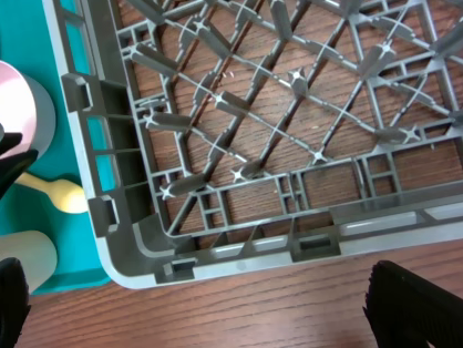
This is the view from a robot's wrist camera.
Would cropping away the left half of the photo leave the spoon located at [64, 192] in it?
[a] yes
[b] no
[b]
Which vertical rule-of-thirds line is the spoon located at [64, 192] farther from: left or right?
[a] left
[b] right
[b]
